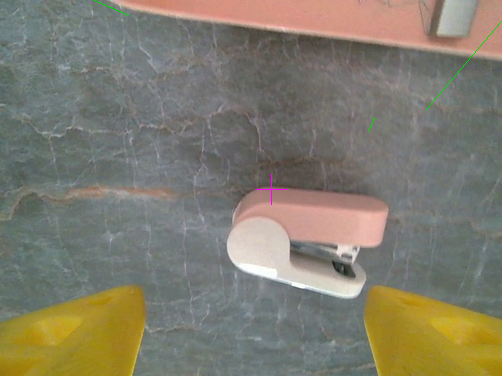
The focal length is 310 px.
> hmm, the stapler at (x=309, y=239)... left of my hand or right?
right
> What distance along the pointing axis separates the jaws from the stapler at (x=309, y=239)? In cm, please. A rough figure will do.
around 3 cm
